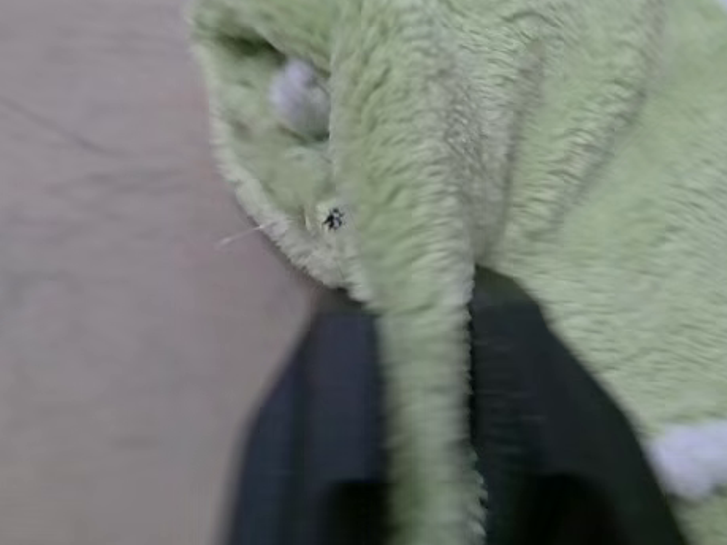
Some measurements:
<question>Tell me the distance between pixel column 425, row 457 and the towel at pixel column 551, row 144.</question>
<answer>0.06m</answer>
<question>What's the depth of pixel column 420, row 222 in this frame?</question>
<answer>0.07m</answer>
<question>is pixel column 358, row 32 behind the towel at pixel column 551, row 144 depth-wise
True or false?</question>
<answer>false</answer>
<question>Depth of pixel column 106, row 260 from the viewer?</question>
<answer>0.12m</answer>
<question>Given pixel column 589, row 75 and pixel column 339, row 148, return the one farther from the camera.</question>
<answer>pixel column 589, row 75</answer>
